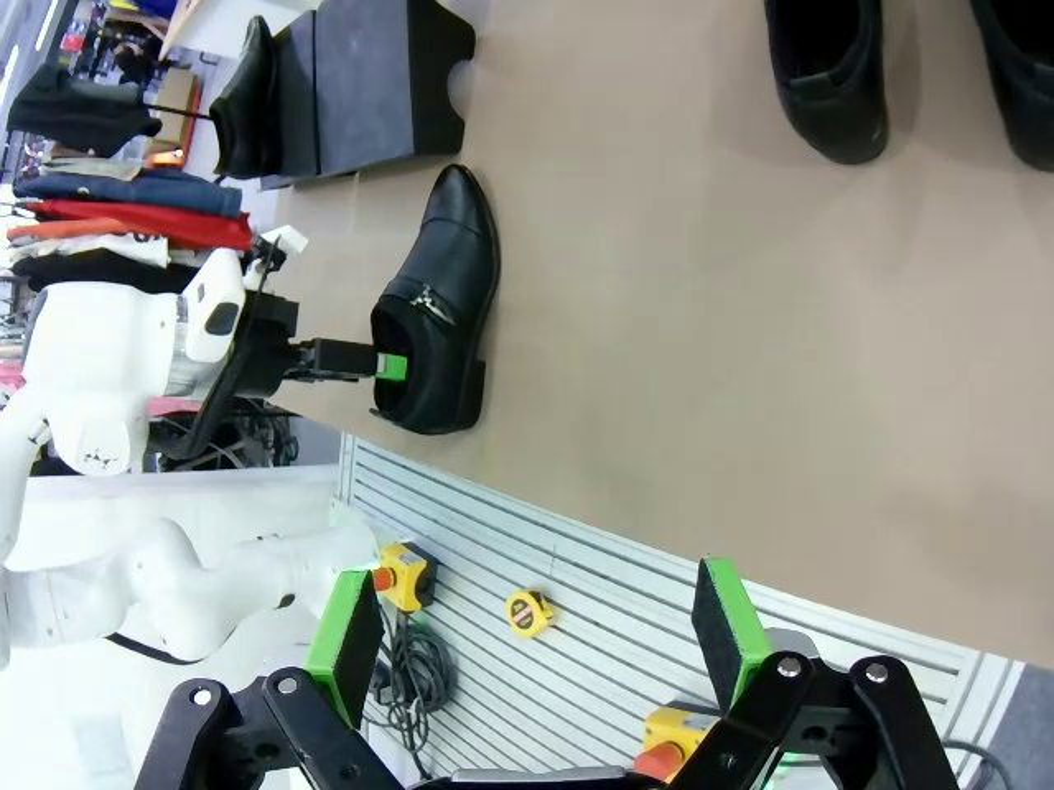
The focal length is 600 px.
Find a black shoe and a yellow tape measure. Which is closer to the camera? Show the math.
Black shoe: pixel (430, 313), depth ≈ 53.4 cm
Yellow tape measure: pixel (529, 613), depth ≈ 70.7 cm
Comparison: 53.4 < 70.7
Answer: black shoe
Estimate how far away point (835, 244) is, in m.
0.354
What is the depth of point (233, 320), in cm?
42.3
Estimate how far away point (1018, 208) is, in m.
0.262
